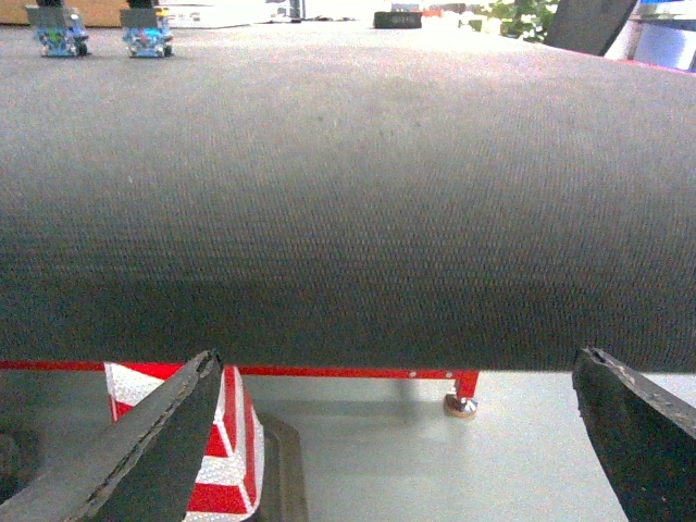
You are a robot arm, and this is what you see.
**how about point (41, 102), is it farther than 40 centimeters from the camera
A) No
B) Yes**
A

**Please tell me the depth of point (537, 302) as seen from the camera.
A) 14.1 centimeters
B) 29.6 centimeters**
A

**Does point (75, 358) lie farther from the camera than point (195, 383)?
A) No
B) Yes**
B

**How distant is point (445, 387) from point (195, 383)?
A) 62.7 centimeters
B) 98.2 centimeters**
B

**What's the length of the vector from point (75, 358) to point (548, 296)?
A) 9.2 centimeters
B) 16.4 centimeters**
B

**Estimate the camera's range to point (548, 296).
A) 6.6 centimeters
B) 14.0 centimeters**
B

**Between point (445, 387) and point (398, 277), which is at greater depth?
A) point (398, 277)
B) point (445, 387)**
B

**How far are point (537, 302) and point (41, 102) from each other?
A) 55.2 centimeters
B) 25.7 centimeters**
B

